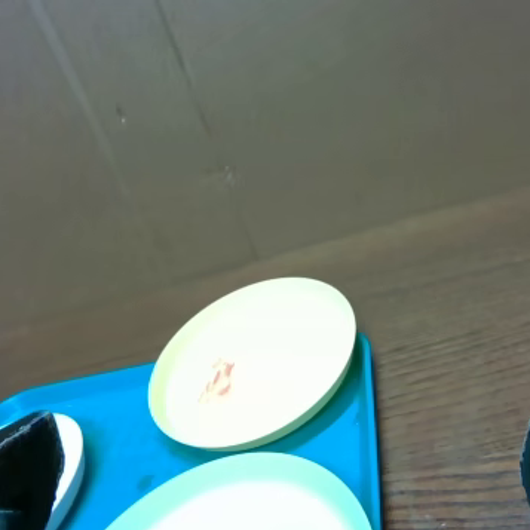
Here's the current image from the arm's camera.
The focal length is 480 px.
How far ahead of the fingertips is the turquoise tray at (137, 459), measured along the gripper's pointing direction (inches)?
Roughly 8.2 in.
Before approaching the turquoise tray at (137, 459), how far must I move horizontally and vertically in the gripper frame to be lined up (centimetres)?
12.2 cm to the left; 22.6 cm down.
